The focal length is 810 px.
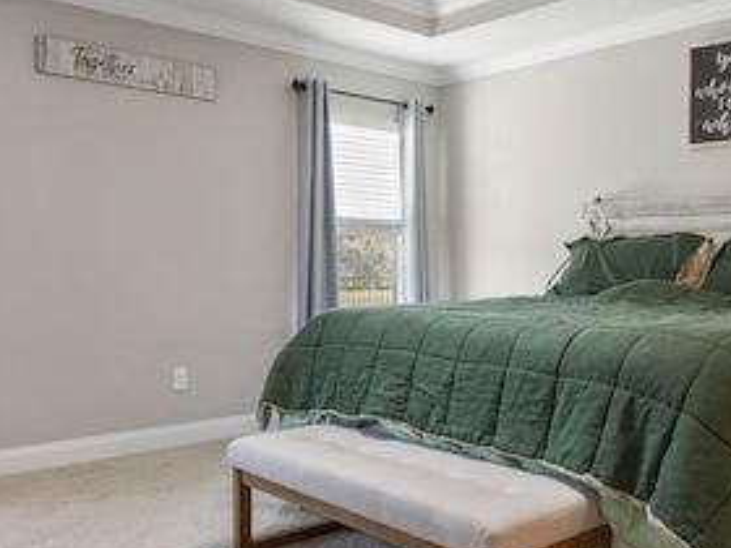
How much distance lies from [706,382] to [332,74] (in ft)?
12.4

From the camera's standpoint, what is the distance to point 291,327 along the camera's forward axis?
4.94 metres

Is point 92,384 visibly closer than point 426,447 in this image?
No

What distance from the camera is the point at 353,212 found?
5.27 metres

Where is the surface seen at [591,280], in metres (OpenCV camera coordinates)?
(1.18, 0.03, 4.08)

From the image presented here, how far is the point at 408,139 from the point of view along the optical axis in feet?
17.9

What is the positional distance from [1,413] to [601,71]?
362 centimetres

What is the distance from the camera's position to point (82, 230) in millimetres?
4270

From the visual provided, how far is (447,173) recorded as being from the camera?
18.7ft

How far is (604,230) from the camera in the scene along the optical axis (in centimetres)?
458

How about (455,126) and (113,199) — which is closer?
(113,199)

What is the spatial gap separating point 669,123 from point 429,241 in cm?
190

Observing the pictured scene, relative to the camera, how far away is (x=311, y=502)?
2437 mm

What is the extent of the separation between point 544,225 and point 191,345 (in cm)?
221

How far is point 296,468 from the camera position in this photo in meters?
2.47

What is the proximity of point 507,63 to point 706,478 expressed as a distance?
3.91 meters

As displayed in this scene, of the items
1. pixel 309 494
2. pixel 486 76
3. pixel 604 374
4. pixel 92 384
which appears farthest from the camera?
pixel 486 76

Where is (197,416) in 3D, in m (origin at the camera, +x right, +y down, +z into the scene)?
(-0.90, 0.78, 4.66)

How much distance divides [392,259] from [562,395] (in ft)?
11.2

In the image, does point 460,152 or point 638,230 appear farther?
point 460,152

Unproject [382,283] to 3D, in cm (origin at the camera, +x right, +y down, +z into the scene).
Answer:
(14, 6, 548)

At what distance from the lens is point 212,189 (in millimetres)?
4674

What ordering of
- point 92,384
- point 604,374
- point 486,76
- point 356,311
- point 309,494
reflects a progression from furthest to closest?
point 486,76 > point 92,384 > point 356,311 > point 309,494 > point 604,374
